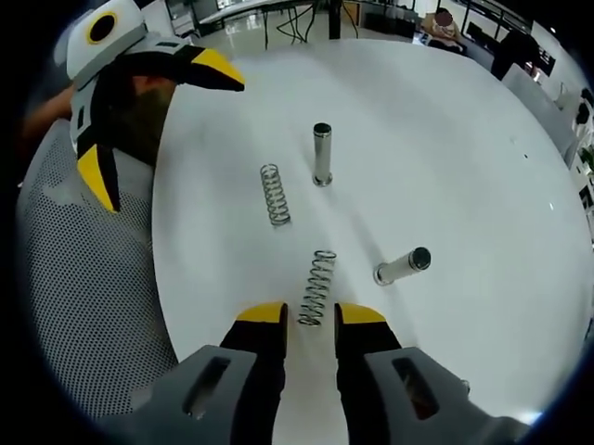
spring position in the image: <316, 283>
